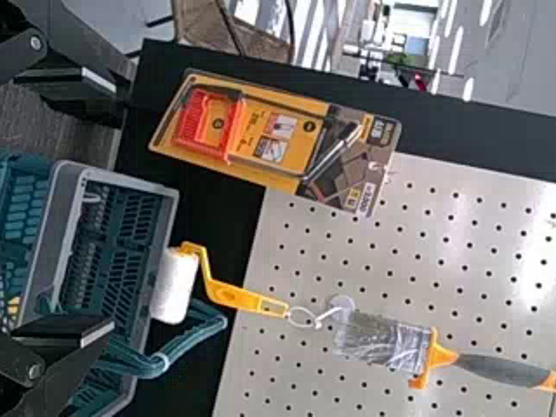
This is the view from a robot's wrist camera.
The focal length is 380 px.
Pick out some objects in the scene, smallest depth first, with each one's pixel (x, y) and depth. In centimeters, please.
1. yellow paint roller: [178, 270]; 43.0 cm
2. teal plastic basket: [110, 261]; 53.8 cm

